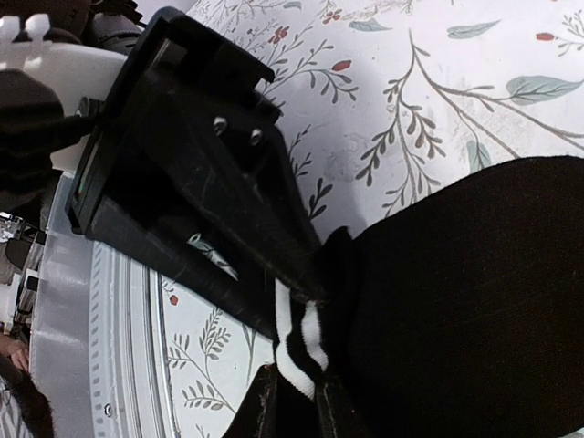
What's the depth of the metal rail @ (118,348) in this frame (cm)? Answer in JSON.
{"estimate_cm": 18.5}
So how far is the black socks @ (456,301) from the floral counter @ (438,82) (cm)? Answer in JSON.
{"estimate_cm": 8.5}
which of the black socks @ (456,301) and the point at (304,88) does the camera see from farther away
Answer in JSON.
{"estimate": "point at (304,88)"}
The point at (528,180) and the point at (403,13): how much farther off is the second one (cm)? Answer in JSON.
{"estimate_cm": 5.9}
Which is the more distant of the point at (396,396) and the point at (248,124)? Answer in JSON.
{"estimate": "point at (248,124)"}
Which object lies further away from the lens, the floral counter @ (438,82) or the point at (294,414)? Answer in JSON.
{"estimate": "floral counter @ (438,82)"}
i need the depth for the point at (434,173)
Answer in cm. Answer in JSON.
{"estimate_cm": 9.9}
